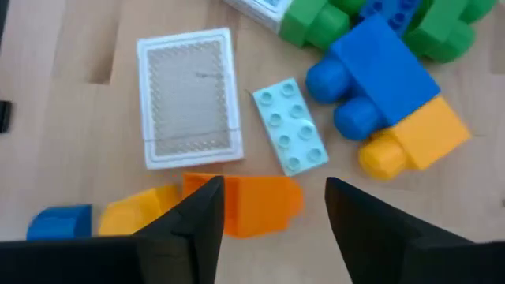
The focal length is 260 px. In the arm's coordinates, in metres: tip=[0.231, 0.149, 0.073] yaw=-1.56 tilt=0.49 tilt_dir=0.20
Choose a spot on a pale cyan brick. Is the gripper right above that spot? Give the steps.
Pale cyan brick: at (289, 127)
Spot straight below the gripper: (279, 185)
Gap right in the picture ≈ 0.007 m
Gap up in the picture ≈ 0.037 m
Picture right, in the arm's axes = (cos(yaw), sin(yaw)) = (cos(-1.56), sin(-1.56)) = (0.011, -1.000)
Picture up, in the arm's axes = (-sin(yaw), cos(yaw)) = (1.000, 0.011)
Move = gap right × picture right + gap up × picture up = 0.007 × (0.011, -1.000) + 0.037 × (1.000, 0.011) = (0.037, -0.007) m
New position = tip + move = (0.231, 0.149) + (0.037, -0.007) = (0.268, 0.142) m
Length of the move = √(0.037² + (-0.007)²) = 0.038 m
Lined up (within 0.02 m)? 0.038 ≥ 0.02, so no
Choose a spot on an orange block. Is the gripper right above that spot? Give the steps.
Orange block: at (256, 204)
Spot straight below the gripper: (279, 185)
Gap right in the picture ≈ -0.011 m
Gap up in the picture ≈ -0.010 m
Picture right, in the arm's axes = (cos(yaw), sin(yaw)) = (cos(-1.56), sin(-1.56)) = (0.011, -1.000)
Picture up, in the arm's axes = (-sin(yaw), cos(yaw)) = (1.000, 0.011)
Move = gap right × picture right + gap up × picture up = -0.011 × (0.011, -1.000) + (-0.010) × (1.000, 0.011) = (-0.010, 0.011) m
New position = tip + move = (0.231, 0.149) + (-0.010, 0.011) = (0.221, 0.160) m
Length of the move = √((-0.010)² + 0.011²) = 0.015 m
Lined up (within 0.02 m)? 0.015 < 0.02, so yes
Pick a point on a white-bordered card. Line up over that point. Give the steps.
White-bordered card: at (190, 98)
Spot straight below the gripper: (279, 185)
Gap right in the picture ≈ -0.057 m
Gap up in the picture ≈ 0.056 m
Picture right, in the arm's axes = (cos(yaw), sin(yaw)) = (cos(-1.56), sin(-1.56)) = (0.011, -1.000)
Picture up, in the arm's axes = (-sin(yaw), cos(yaw)) = (1.000, 0.011)
Move = gap right × picture right + gap up × picture up = -0.057 × (0.011, -1.000) + 0.056 × (1.000, 0.011) = (0.055, 0.058) m
New position = tip + move = (0.231, 0.149) + (0.055, 0.058) = (0.286, 0.207) m
Length of the move = √(0.055² + 0.058²) = 0.080 m
Lined up before the move (within 0.02 m)? 0.080 ≥ 0.02, so no
